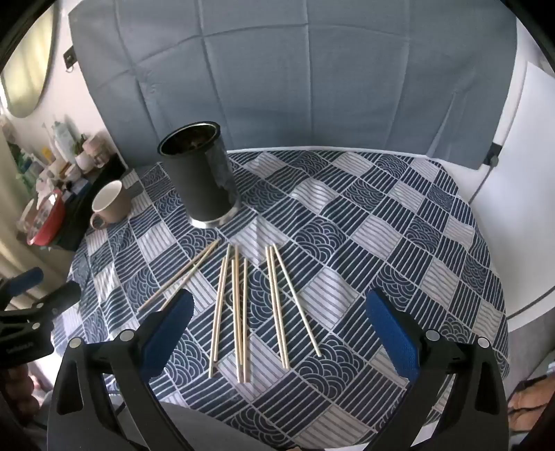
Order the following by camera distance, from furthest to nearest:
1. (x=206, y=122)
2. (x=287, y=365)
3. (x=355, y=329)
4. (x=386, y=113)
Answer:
(x=386, y=113) → (x=206, y=122) → (x=355, y=329) → (x=287, y=365)

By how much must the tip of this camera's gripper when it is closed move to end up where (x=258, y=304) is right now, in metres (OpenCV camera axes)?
(-0.028, 0.072, 0.174)

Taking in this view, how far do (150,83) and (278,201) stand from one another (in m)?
0.434

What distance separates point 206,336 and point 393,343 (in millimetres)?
277

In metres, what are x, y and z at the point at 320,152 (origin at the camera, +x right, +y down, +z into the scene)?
(0.110, -0.196, 0.501)

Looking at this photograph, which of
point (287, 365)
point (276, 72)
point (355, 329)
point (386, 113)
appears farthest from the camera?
point (386, 113)

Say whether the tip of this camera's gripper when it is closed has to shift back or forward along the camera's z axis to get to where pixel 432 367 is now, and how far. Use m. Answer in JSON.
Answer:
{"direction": "back", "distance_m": 0.083}

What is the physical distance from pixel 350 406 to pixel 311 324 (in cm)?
13.9

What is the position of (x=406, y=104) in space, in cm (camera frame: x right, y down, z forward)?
(30.7, -29.8, 36.9)

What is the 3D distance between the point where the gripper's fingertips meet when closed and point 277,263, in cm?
21.3

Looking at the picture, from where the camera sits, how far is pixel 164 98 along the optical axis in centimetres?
39.5

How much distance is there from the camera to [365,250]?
34.3cm

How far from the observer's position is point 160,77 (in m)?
0.346

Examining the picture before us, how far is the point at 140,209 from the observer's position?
0.444 meters

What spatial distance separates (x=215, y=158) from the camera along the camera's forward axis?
1.008ft

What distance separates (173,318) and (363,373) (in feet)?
0.887

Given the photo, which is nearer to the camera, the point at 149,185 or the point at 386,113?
the point at 386,113

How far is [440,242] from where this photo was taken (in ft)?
1.094

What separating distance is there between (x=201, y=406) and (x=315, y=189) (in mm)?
441

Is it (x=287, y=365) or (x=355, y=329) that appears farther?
(x=355, y=329)

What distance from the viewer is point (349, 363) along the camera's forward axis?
241 mm

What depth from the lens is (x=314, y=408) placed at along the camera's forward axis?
0.207m

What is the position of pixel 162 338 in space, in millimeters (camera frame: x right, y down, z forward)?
(-47, 44, 71)

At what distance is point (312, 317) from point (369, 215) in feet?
0.734

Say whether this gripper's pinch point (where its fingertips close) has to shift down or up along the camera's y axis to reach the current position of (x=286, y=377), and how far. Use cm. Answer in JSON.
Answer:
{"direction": "down", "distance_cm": 15.9}

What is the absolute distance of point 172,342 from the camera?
3.07 inches

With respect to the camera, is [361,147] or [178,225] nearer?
[178,225]
